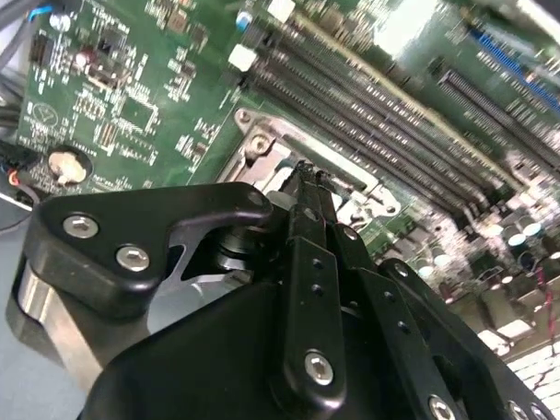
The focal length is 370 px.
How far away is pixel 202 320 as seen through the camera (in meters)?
0.070

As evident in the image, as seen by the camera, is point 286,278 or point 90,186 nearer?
point 286,278

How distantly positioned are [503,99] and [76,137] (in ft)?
0.684

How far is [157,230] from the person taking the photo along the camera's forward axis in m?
0.079

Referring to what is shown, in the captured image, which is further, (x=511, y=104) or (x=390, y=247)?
(x=390, y=247)

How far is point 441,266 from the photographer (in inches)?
8.90

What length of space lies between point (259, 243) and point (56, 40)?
13.6 cm

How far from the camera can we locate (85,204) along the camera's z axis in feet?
0.249

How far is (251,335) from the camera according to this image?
71 mm

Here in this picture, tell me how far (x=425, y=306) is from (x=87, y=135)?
0.586 ft

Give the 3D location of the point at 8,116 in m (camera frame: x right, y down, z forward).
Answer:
(-0.148, -0.051, 0.198)

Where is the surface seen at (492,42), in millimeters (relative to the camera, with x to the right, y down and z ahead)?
(86, -68, 146)

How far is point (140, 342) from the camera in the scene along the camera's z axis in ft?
0.202

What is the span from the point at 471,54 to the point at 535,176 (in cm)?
7.5

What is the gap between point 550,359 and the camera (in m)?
0.203

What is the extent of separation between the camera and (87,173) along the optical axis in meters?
0.199

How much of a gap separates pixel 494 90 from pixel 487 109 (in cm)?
1.2

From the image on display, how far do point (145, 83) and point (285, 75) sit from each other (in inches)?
2.60

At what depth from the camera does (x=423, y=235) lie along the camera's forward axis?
20.5cm

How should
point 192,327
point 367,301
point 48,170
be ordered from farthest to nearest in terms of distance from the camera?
point 48,170, point 367,301, point 192,327

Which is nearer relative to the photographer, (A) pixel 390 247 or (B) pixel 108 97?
(B) pixel 108 97

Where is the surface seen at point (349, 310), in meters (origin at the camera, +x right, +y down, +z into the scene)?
(0.018, 0.026, 0.092)

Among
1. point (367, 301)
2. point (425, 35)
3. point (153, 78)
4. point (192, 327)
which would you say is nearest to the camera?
point (192, 327)
